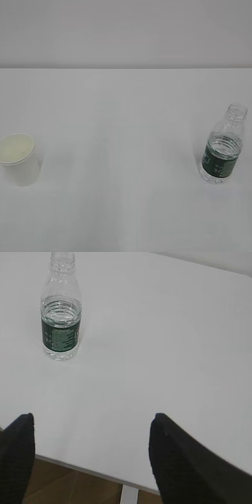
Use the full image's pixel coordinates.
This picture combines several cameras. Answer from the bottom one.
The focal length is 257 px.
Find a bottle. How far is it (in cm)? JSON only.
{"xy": [61, 310], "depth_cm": 35.8}
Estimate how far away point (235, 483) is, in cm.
6.7
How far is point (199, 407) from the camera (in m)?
0.411
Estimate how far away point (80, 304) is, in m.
0.373
